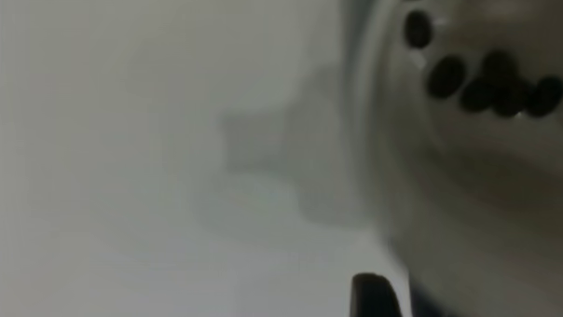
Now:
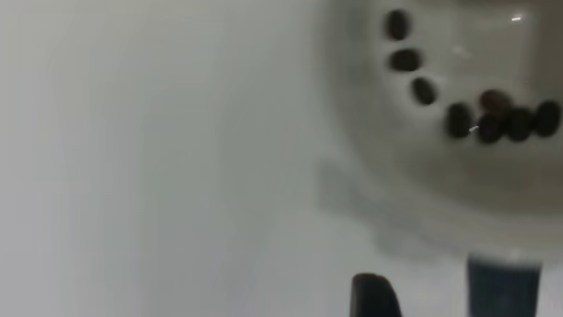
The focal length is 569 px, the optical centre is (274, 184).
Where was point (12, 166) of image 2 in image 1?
out of view
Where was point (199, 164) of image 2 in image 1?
out of view
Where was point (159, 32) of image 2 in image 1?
out of view
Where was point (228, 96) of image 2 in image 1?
out of view
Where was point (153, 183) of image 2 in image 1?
out of view
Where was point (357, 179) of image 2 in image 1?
out of view
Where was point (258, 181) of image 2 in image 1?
out of view
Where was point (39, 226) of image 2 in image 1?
out of view
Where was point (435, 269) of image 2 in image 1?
out of view
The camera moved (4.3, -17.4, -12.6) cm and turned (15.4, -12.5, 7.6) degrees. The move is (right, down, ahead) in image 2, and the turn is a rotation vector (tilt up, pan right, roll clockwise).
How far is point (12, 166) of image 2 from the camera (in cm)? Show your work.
Same point in image 1: out of view, so can't triangulate
Depth ≈ 28.9 cm
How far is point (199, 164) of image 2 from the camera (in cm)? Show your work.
Same point in image 1: out of view, so can't triangulate
Depth ≈ 25.1 cm
